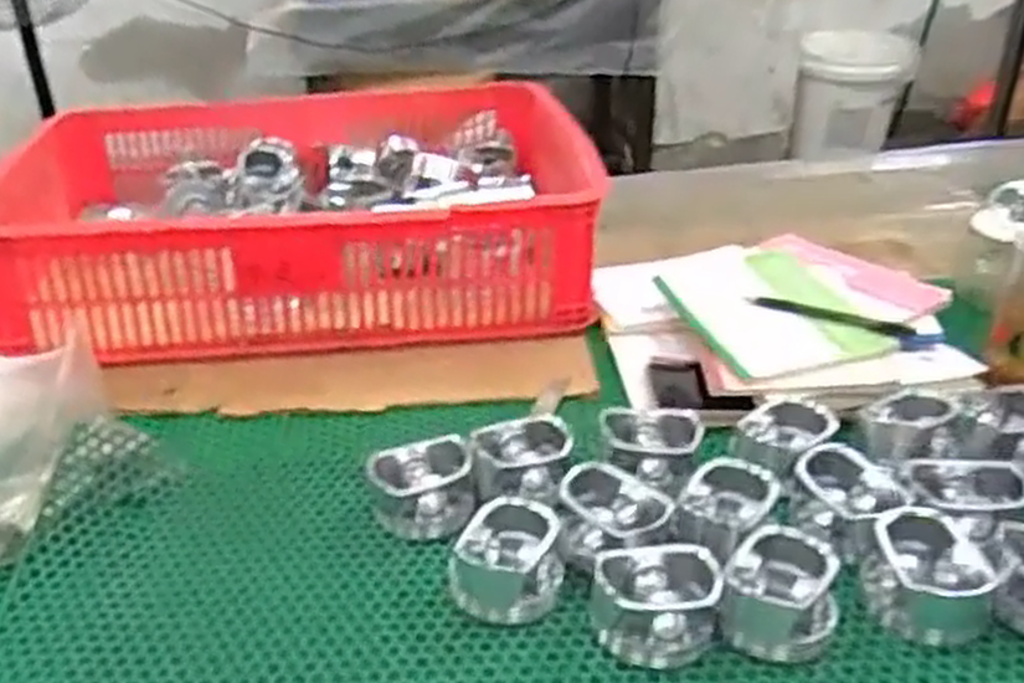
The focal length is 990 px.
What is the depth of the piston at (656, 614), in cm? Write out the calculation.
Opposite edges: (589, 601), (720, 601)
Physical size ≈ 8.3 cm
Size in the image = 720 − 589 = 131 px
Depth = focal length × physical size / size in the image = 990 × 8.3 / 131 = 62.7 cm
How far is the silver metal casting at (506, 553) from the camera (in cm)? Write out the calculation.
Opposite edges: (506, 497), (506, 625)
Physical size ≈ 8.7 cm
Size in the image = 625 − 497 = 128 px
Depth = focal length × physical size / size in the image = 990 × 8.7 / 128 = 67.3 cm
